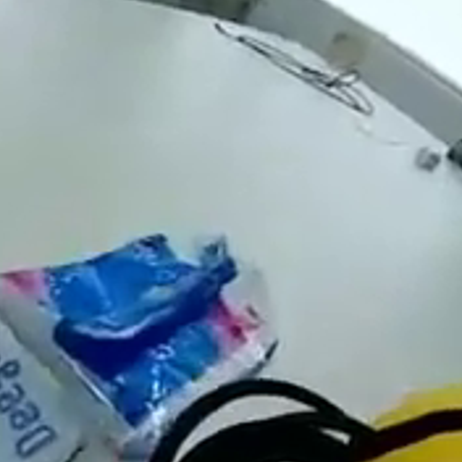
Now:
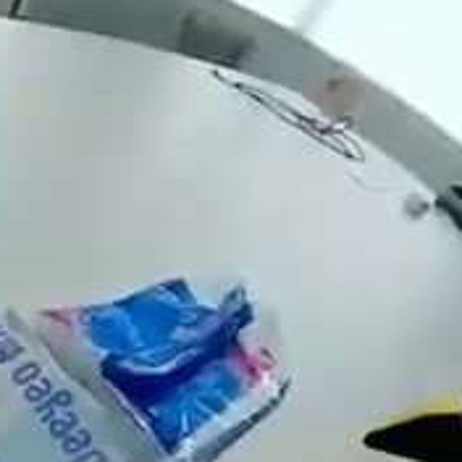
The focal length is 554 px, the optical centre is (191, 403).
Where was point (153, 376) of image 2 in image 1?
[115, 341]
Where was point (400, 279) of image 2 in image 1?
[407, 234]
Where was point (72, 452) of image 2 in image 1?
[19, 428]
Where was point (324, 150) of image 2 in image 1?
[330, 103]
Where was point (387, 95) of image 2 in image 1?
[397, 50]
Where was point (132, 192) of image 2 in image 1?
[115, 147]
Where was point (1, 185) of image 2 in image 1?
out of view
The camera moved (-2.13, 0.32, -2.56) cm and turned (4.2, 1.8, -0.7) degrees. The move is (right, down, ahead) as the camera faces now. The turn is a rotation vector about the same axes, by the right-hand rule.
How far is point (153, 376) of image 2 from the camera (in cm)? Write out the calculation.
Match in image 1: (115, 341)
Lens distortion: small
Without the rotation = (115, 341) rotated by (-4.2, -1.8, 0.7) degrees = (98, 381)
Parallax in x = 98 - 153 = -55 px
Pixels from centre = 98 - 191 = -93 px
Depth = (focal length × move right - pixels from centre × move ahead) / parallax = (554 × (-2.13) - (-93) × (-2.56)) / (-55) = (-1180.02 - 238.08) / (-55) = -1418.1 / (-55) = 25.8 cm
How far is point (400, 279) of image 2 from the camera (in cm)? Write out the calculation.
Match in image 1: (407, 234)
Lens distortion: too large to triangulate
Depth ≈ 64.8 cm
